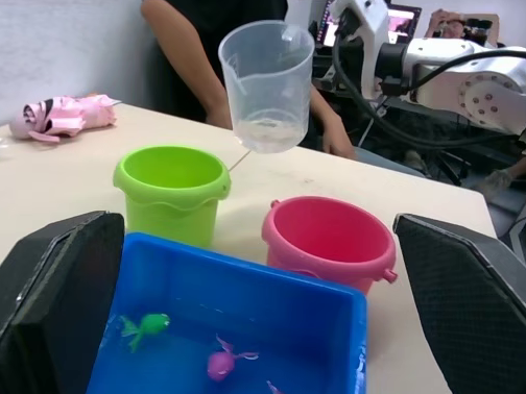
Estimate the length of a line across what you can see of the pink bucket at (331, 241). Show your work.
Real size: about 10.9 cm
Edge pixels: (264, 221), (395, 260)
Size in the image = sqrt((395 - 264)^2 + (260 - 221)^2) = 137 px
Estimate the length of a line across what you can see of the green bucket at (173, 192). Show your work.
Real size: about 9.9 cm
Edge pixels: (114, 180), (217, 202)
Size in the image = sqrt((217 - 114)^2 + (202 - 180)^2) = 105 px
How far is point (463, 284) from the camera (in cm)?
7.3
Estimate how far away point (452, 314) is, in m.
0.076
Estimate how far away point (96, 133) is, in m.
0.703
